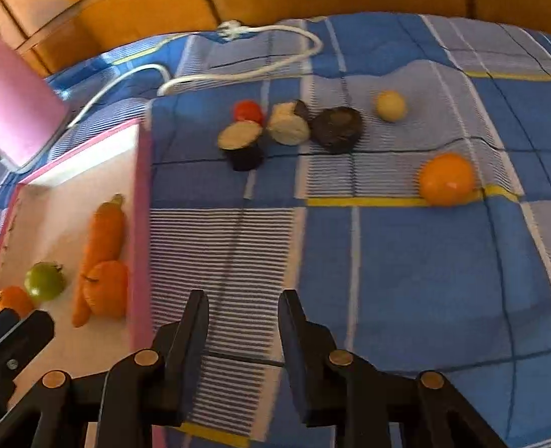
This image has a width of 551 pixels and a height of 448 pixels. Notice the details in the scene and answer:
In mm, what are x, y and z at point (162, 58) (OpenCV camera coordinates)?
(-164, -250, 396)

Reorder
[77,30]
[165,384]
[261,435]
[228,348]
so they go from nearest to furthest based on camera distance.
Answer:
[165,384] < [261,435] < [228,348] < [77,30]

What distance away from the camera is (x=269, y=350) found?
0.517ft

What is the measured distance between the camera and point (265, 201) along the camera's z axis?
219 mm

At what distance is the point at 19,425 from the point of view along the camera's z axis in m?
0.040

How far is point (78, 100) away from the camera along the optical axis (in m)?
0.428

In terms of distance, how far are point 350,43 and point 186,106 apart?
0.656 feet

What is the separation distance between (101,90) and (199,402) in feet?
1.453

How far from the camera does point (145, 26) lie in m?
0.389

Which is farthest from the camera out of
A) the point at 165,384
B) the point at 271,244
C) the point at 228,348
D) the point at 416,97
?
the point at 416,97

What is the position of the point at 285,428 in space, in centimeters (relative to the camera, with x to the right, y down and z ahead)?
(0.8, 10.1, 13.0)

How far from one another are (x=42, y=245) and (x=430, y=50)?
1.475ft

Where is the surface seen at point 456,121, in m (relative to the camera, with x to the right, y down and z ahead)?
(0.142, -0.077, 0.202)

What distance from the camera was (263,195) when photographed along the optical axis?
0.731 ft

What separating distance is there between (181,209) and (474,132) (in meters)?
0.237

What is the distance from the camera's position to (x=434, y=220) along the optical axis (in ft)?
0.583

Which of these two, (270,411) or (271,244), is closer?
(270,411)

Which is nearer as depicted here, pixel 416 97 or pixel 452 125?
pixel 452 125

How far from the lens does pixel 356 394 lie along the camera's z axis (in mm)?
66

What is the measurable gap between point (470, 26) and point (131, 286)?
0.469 meters

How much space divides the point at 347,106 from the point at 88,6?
0.453 meters

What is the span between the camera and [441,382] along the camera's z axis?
0.224 feet

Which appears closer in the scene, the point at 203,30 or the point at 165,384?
the point at 165,384
